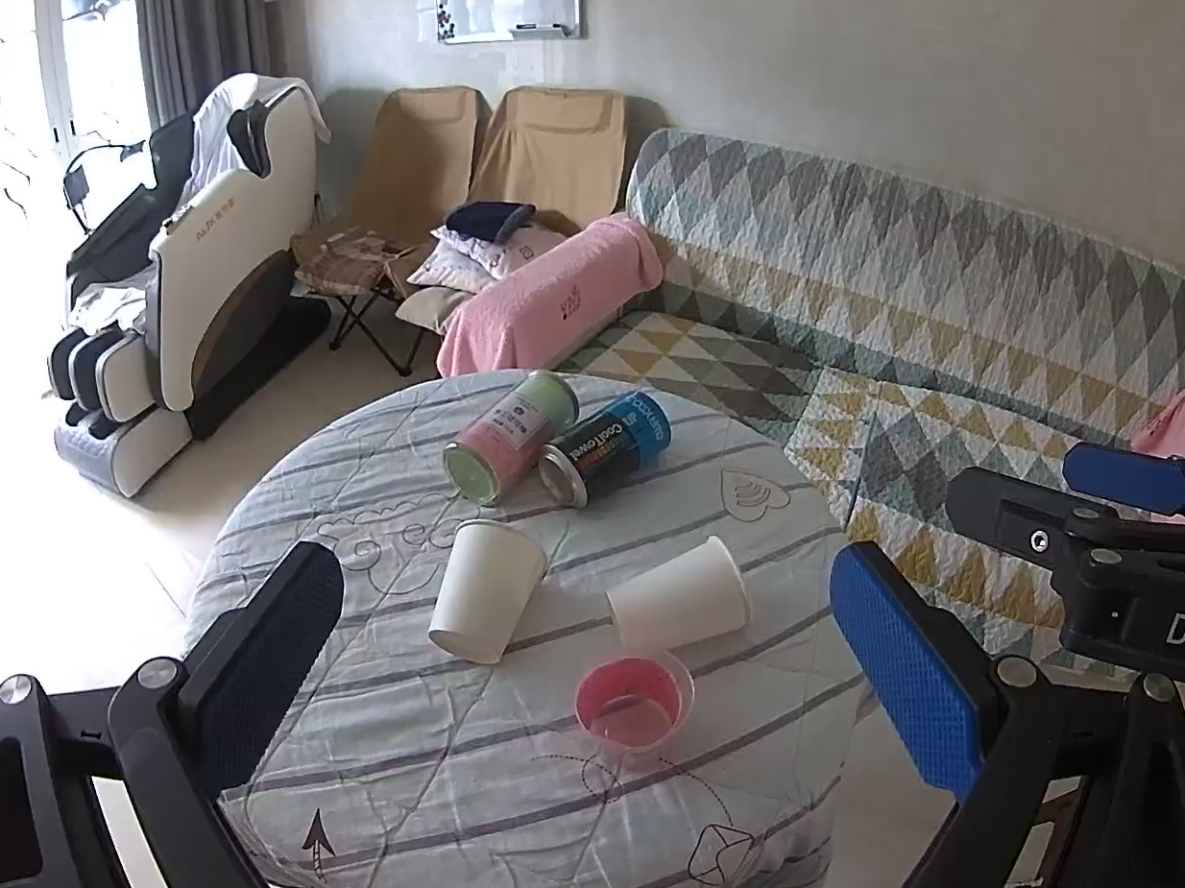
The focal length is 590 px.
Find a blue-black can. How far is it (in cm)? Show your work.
Location: (619, 439)
Opposite edges: (548, 488), (663, 411)
Size in the image = sqrt((663 - 548)^2 + (488 - 411)^2) = 138 px
Physical size ≈ 12.1 cm
Distance = focal length * physical size / size in the image = 590 * 12.1 / 138 = 51.7 cm
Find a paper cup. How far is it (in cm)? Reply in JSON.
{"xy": [496, 564], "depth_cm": 38.4}
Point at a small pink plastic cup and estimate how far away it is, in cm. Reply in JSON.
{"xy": [630, 703], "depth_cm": 34.7}
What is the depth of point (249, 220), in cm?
162.2
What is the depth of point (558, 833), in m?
0.270
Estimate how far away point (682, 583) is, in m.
0.366
